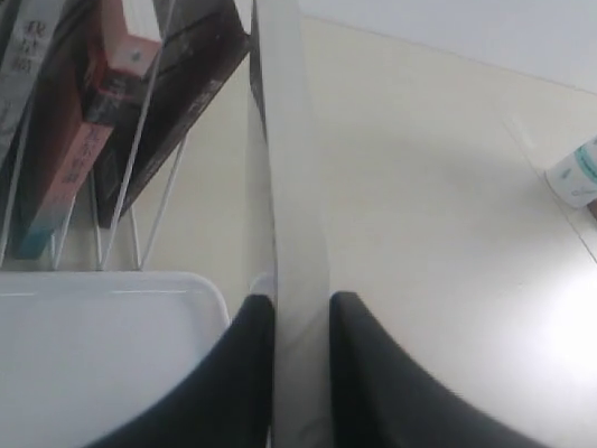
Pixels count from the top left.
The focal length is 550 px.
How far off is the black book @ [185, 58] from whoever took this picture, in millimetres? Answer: 348 millimetres.
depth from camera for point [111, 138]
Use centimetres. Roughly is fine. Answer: 42 centimetres.
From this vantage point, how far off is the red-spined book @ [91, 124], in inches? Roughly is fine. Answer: 11 inches.
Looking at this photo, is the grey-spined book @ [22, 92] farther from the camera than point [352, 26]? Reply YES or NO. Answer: NO.
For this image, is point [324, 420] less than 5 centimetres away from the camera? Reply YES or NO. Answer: NO.
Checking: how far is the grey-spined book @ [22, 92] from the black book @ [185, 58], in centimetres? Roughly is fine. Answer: 10 centimetres.
